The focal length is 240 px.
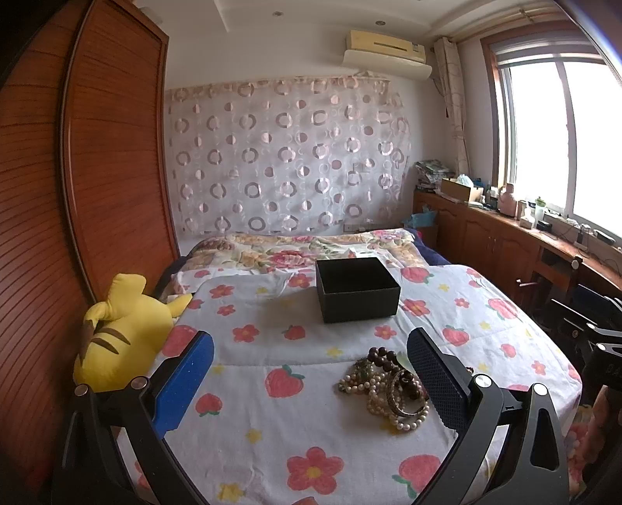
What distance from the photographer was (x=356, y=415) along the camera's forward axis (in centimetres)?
22.7

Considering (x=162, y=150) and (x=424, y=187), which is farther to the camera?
(x=424, y=187)

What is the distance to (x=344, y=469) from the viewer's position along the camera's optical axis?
166mm

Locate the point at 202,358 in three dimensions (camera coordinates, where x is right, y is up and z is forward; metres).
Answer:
(-0.050, -0.043, 0.096)

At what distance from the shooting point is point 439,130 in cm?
195.7

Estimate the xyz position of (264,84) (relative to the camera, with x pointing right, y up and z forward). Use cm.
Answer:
(-40.6, 159.7, 165.4)

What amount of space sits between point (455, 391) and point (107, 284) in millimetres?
954

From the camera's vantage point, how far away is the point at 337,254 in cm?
128.8

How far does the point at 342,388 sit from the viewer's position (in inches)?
10.32

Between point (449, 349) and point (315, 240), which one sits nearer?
point (449, 349)

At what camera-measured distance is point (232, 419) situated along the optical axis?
8.66 inches

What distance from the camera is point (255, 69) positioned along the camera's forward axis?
1579mm

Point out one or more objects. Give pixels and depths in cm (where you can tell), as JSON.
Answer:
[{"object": "yellow plush toy", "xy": [124, 333], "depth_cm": 46.3}, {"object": "open black box", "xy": [356, 289]}, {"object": "wooden wardrobe", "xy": [113, 163]}]

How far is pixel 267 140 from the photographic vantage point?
188.5cm

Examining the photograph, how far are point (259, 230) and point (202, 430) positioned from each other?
212.2 cm

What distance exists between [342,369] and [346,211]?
209.4 centimetres

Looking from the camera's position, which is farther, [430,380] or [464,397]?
[430,380]

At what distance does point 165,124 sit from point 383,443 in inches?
99.45
